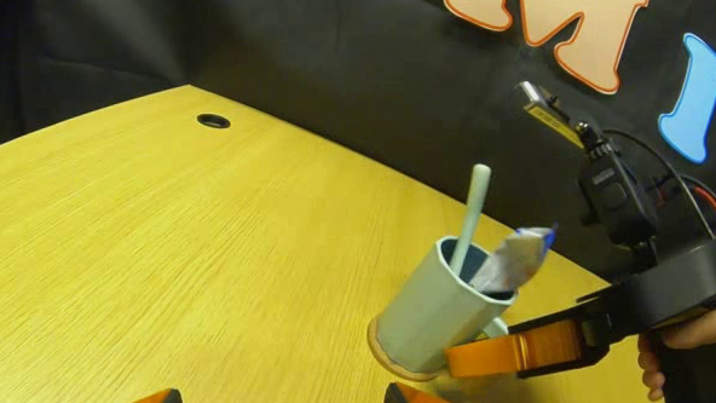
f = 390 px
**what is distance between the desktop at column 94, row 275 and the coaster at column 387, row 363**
about 10.0 inches

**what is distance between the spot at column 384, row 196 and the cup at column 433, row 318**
about 13.3 inches

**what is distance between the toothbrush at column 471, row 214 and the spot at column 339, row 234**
about 7.6 inches

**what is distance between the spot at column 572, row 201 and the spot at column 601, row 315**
about 21.9 inches

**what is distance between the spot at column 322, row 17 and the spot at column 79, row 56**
about 17.4 inches

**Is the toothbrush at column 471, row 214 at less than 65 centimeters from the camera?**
yes

